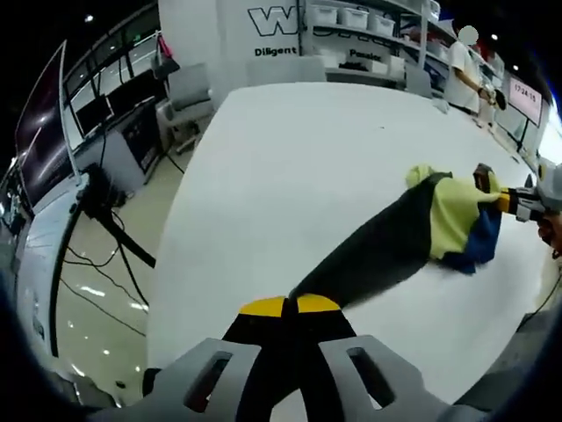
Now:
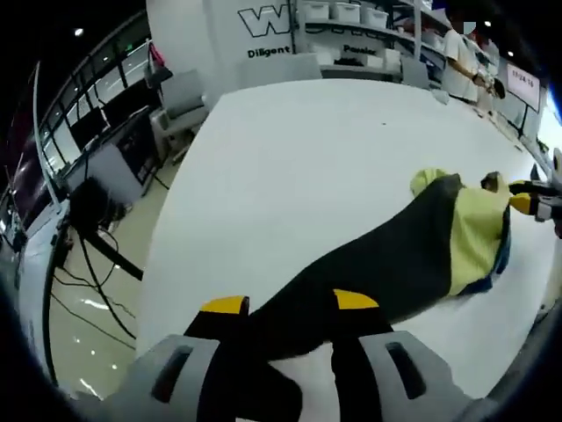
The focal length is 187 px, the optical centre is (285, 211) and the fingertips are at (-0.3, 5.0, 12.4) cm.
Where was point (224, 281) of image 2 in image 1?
[233, 267]
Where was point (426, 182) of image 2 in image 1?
[418, 176]
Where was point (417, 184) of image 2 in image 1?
[411, 177]
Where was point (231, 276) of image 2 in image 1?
[239, 261]
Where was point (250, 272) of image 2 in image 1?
[256, 256]
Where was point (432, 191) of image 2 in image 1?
[422, 184]
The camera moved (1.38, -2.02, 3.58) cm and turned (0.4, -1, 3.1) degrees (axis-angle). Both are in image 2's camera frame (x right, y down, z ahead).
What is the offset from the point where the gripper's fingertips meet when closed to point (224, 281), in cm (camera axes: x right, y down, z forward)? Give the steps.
In image 1: (233, 267)
Lens distortion: too large to triangulate
Depth by eye ≈ 18.6 cm
Right of the camera ≈ -6.6 cm
Down from the camera ≈ 7.7 cm
Offset = (right, down, depth) − fingertips = (-6.6, 7.7, 18.6) − (-0.3, 5.0, 12.4) = (-6.3, 2.7, 6.2) cm
Between the fingers? no
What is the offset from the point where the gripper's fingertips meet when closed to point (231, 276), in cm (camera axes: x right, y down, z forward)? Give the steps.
In image 1: (239, 261)
Lens distortion: too large to triangulate
Depth by eye ≈ 19.0 cm
Right of the camera ≈ -5.9 cm
Down from the camera ≈ 7.1 cm
Offset = (right, down, depth) − fingertips = (-5.9, 7.1, 19.0) − (-0.3, 5.0, 12.4) = (-5.6, 2.1, 6.6) cm
Between the fingers? no
